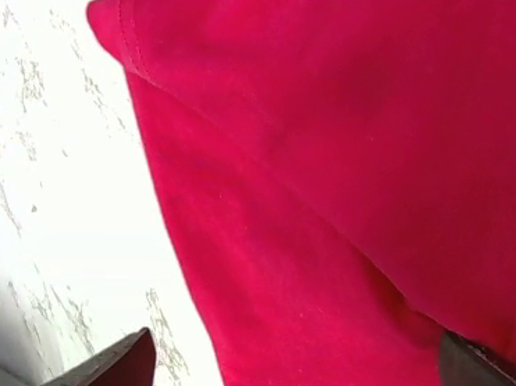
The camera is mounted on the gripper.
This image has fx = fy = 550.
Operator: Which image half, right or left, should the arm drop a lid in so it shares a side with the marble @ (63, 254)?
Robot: left
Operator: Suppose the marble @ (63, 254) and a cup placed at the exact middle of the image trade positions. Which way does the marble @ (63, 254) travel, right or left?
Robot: right
